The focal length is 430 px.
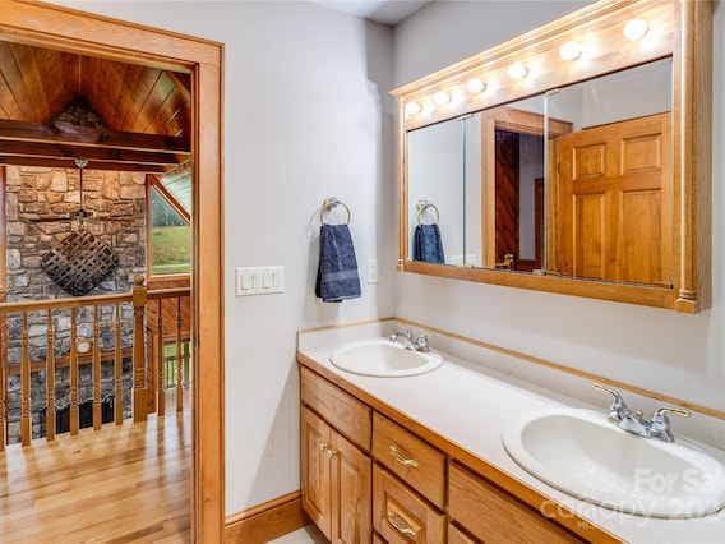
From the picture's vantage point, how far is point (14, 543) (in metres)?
1.88

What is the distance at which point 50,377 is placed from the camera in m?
2.80

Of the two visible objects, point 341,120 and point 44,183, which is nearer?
point 341,120

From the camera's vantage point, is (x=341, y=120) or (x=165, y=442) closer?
(x=341, y=120)

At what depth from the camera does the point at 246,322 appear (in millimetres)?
1835

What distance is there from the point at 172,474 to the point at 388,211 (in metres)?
1.91

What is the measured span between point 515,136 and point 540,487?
1.18m

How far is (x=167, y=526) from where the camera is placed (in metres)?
2.01

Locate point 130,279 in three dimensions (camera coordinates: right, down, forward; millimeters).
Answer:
(-2911, 87, 5406)

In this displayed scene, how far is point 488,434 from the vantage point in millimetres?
1174

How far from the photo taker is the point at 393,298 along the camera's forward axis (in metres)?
2.29

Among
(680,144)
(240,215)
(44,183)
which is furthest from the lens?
(44,183)

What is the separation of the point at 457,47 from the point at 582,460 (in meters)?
1.61

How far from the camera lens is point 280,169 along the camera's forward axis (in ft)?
6.15

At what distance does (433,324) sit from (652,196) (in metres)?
1.08

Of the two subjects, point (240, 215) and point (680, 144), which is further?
point (240, 215)

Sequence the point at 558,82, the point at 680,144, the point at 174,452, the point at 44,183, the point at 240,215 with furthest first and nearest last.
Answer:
1. the point at 44,183
2. the point at 174,452
3. the point at 240,215
4. the point at 558,82
5. the point at 680,144

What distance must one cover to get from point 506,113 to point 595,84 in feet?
1.13

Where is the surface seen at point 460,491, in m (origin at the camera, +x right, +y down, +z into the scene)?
(0.25, 0.57, 1.13)

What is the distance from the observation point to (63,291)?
4993mm

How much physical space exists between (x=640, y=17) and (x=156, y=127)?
157 inches

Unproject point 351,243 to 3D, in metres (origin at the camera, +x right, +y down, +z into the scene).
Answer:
(-0.05, -0.14, 2.04)

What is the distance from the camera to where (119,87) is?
3.64m
